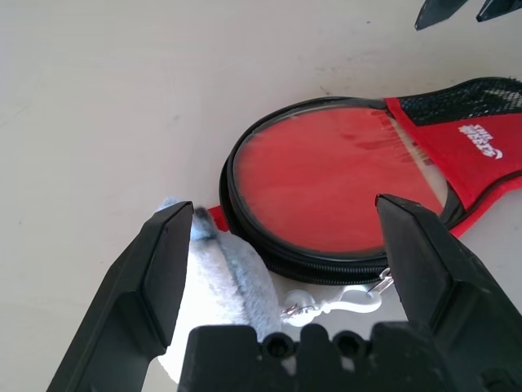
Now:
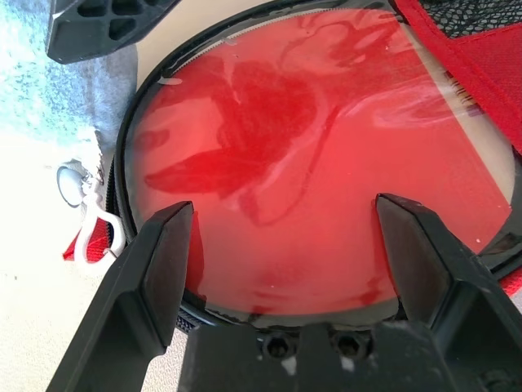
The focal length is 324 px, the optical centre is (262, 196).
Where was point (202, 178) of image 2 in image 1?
[270, 196]
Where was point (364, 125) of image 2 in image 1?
[365, 176]
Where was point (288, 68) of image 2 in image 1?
[320, 142]
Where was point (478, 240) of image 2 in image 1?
hidden
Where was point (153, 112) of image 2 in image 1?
[237, 159]
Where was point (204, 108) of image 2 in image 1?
[269, 159]
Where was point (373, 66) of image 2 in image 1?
[370, 146]
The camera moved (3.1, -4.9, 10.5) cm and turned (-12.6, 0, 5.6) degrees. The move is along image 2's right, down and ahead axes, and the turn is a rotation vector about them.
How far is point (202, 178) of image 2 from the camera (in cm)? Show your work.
Match in image 1: (270, 196)
Lens distortion: small
Without the rotation = (270, 196) rotated by (12.6, 0, -5.6) degrees = (267, 123)
Parallax in x = 267 - 202 = 65 px
Pixels from centre = 267 - 262 = 5 px
Depth = (focal length * move right - pixels from centre * move ahead) / parallax = (324 * 3.1 - 5 * 10.5) / 65 = (1004.4 - 52.5) / 65 = 951.9 / 65 = 14.6 cm
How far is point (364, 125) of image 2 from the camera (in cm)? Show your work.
Match in image 1: (365, 176)
Lens distortion: small
Without the rotation = (365, 176) rotated by (12.6, 0, -5.6) degrees = (363, 92)
Parallax in y = 92 - 125 = -33 px
Pixels from centre = 92 - 196 = -104 px
Depth = (focal length * move down - pixels from centre * move ahead) / parallax = (324 * (-4.9) - (-104) * 10.5) / (-33) = (-1587.6 - (-1092)) / (-33) = -495.6 / (-33) = 15.0 cm
